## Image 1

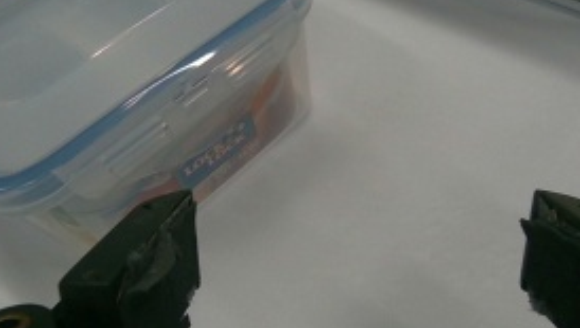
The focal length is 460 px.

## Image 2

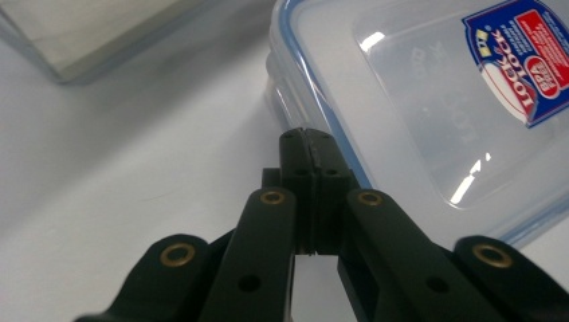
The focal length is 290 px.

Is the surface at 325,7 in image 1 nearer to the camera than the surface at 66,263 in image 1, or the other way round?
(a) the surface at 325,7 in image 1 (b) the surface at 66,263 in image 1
(b)
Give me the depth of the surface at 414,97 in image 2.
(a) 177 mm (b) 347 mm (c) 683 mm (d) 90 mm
(a)
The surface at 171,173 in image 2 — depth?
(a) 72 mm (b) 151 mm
(b)
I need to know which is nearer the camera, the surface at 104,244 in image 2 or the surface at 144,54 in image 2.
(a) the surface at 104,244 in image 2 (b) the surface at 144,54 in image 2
(a)
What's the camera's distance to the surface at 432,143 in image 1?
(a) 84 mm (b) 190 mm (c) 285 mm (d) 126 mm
(b)
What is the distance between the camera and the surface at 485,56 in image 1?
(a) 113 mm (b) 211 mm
(b)
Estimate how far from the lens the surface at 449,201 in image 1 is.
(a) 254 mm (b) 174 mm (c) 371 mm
(b)
